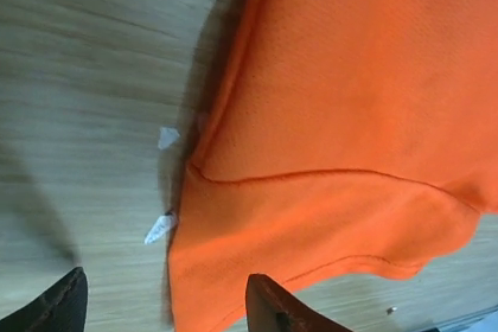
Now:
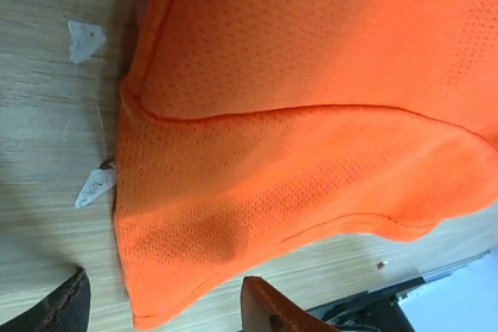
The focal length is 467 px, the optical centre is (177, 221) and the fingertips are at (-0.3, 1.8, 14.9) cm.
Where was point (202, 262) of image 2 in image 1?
[232, 290]
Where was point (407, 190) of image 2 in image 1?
[392, 235]
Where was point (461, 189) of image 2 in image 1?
[438, 233]
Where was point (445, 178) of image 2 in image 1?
[422, 225]
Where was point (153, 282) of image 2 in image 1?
[194, 307]
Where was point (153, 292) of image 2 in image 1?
[193, 315]
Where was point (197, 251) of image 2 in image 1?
[228, 281]
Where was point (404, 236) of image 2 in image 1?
[399, 275]
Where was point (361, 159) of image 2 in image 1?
[349, 210]
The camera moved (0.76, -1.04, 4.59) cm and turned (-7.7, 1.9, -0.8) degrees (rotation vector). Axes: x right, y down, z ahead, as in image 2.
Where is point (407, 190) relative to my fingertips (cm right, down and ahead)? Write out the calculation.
Same point in image 1: (392, 235)
Lens distortion: small
Corrected for the turn = (392, 235) rotated by (7.7, -1.9, 0.8) degrees = (375, 175)
Shift in x = 375 − 407 = -32 px
Pixels from centre = 375 − 177 = 198 px
Depth = (focal length × move right − pixels from centre × move ahead) ÷ shift = (467 × 0.76 − 198 × 4.59) ÷ (-32) = (354.92 − 908.82) ÷ (-32) = -553.9 ÷ (-32) = 17.3 cm
Right of the camera = (x − centre x) × depth ÷ focal length = (407 − 177) × 17.3 ÷ 467 = 8.5 cm
Down from the camera = (y − centre y) × depth ÷ focal length = (190 − 221) × 17.3 ÷ 467 = -1.1 cm
Offset = (right, down, depth) − fingertips = (8.5, -1.1, 17.3) − (-0.3, 1.8, 14.9) = (8.8, -2.9, 2.4) cm
Is that point where the fingertips would close? no
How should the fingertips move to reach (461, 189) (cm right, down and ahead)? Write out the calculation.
Same point in image 1: (438, 233)
Lens distortion: small
Corrected for the turn = (438, 233) rotated by (7.7, -1.9, 0.8) degrees = (420, 174)
Shift in x = 420 − 461 = -41 px
Pixels from centre = 420 − 177 = 243 px
Depth = (focal length × move right − pixels from centre × move ahead) ÷ shift = (467 × 0.76 − 243 × 4.59) ÷ (-41) = (354.92 − 1115.37) ÷ (-41) = -760.45 ÷ (-41) = 18.5 cm
Right of the camera = (x − centre x) × depth ÷ focal length = (461 − 177) × 18.5 ÷ 467 = 11.3 cm
Down from the camera = (y − centre y) × depth ÷ focal length = (189 − 221) × 18.5 ÷ 467 = -1.3 cm
Offset = (right, down, depth) − fingertips = (11.3, -1.3, 18.5) − (-0.3, 1.8, 14.9) = (11.6, -3.1, 3.6) cm
Is that point where the fingertips would close? no
